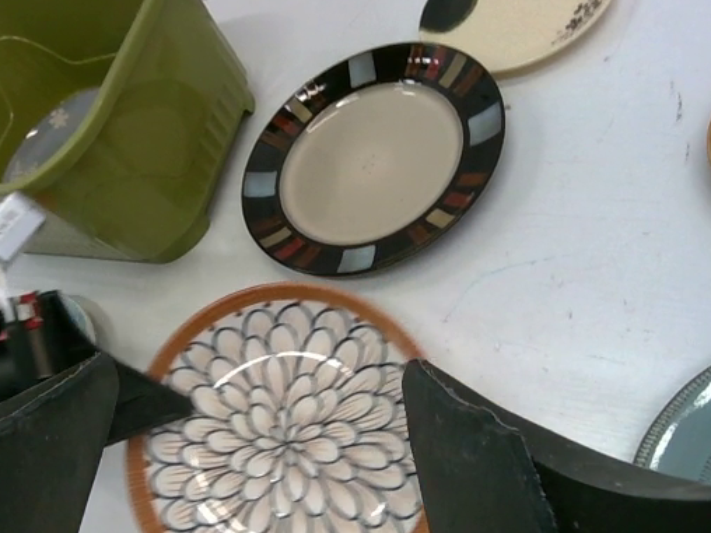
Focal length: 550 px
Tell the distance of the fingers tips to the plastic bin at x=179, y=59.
About 38.5 cm
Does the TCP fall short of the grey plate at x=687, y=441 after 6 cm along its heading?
No
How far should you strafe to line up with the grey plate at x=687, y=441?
Right by 21.3 cm
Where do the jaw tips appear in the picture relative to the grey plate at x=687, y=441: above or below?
Above
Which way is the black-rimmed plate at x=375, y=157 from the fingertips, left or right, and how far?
Right by 8.2 cm
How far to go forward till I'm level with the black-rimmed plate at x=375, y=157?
About 30.1 cm
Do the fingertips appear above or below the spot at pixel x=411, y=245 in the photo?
Below
